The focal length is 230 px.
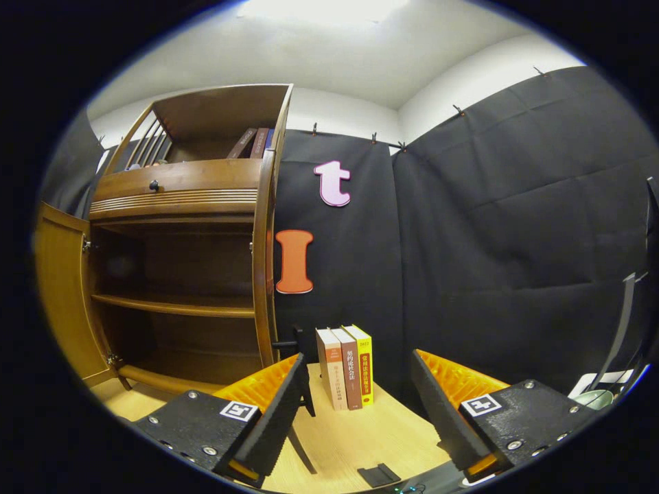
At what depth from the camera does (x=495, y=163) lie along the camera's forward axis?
0.564 m

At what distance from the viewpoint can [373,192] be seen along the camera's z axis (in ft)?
3.501

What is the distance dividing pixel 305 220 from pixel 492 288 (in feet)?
2.642

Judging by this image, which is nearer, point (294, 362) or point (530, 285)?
point (294, 362)

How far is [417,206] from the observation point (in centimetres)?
99.3

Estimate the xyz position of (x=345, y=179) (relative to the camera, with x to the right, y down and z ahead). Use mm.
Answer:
(75, -383, 1049)

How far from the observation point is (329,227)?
3.241 ft

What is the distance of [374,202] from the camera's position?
105.6 cm

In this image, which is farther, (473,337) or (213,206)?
(473,337)

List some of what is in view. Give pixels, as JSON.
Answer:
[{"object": "table", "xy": [354, 440]}]

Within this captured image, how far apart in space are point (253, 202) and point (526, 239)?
737 millimetres

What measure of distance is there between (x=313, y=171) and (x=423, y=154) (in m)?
0.577

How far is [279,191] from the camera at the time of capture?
0.945m

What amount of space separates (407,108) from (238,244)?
219.2 centimetres

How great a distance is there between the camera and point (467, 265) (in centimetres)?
67.7

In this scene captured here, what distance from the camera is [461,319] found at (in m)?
0.658

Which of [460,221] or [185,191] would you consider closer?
[185,191]

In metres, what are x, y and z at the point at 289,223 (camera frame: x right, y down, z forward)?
(-0.176, -0.116, 0.941)
